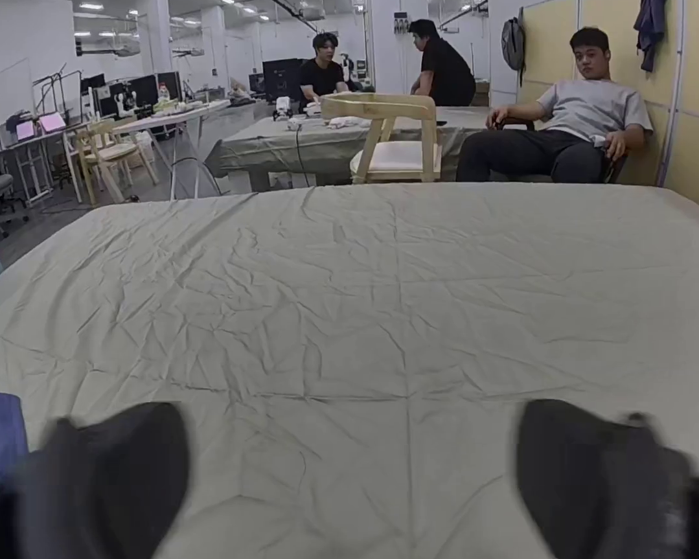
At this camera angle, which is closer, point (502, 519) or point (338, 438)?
point (502, 519)

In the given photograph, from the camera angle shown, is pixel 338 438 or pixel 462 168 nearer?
pixel 338 438

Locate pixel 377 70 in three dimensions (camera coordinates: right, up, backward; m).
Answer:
(0.473, 3.581, -5.631)

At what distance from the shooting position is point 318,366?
446 mm

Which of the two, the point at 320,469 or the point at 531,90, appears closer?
the point at 320,469

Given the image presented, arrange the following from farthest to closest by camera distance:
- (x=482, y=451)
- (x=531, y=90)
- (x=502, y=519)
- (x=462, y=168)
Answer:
(x=531, y=90) > (x=462, y=168) > (x=482, y=451) > (x=502, y=519)

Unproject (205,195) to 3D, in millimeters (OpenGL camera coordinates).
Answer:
(-803, 454, -1906)

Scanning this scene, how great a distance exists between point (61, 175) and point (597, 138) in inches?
214.44

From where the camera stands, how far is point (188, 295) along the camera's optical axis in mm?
593

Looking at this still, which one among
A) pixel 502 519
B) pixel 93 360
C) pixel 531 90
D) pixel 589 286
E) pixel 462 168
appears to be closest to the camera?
pixel 502 519

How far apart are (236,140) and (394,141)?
2.907 ft

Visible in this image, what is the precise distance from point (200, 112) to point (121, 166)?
2115 mm

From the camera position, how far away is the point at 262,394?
0.41 metres

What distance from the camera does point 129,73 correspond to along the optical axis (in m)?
5.96

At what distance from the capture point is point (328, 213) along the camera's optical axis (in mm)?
862

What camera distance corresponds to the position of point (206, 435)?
0.36 m

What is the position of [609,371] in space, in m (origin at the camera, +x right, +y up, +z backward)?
(0.317, -0.122, -0.372)

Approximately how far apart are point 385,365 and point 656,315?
1.400 feet

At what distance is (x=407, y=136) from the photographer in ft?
5.84

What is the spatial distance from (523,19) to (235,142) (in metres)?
2.62

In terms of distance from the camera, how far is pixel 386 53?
5446 millimetres

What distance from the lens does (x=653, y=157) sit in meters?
1.25

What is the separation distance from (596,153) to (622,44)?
0.95 metres
